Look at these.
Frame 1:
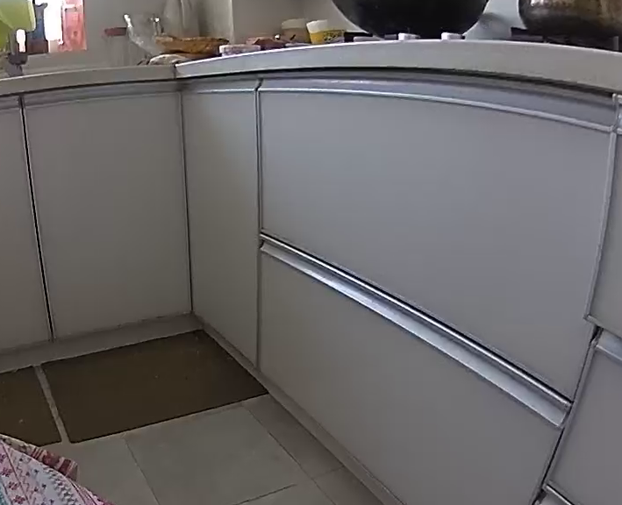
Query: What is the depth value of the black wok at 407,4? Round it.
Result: about 97 centimeters
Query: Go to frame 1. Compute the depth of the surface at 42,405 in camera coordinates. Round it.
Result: about 116 centimeters
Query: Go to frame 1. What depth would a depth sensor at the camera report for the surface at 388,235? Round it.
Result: about 81 centimeters
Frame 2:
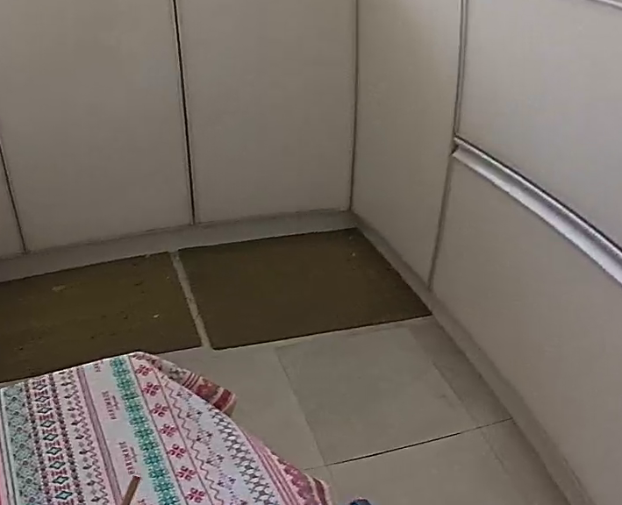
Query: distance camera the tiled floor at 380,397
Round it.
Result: about 95 centimeters
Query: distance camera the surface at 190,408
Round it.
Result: about 54 centimeters
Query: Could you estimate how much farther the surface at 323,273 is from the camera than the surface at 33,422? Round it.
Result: about 81 centimeters
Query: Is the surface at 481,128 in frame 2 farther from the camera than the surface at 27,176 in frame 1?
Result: nope
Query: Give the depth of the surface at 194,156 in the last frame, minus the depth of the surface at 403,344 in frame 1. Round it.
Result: 40 centimeters
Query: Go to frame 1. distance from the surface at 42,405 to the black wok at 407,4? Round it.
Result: about 122 centimeters
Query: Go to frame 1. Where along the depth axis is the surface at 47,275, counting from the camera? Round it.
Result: about 127 centimeters
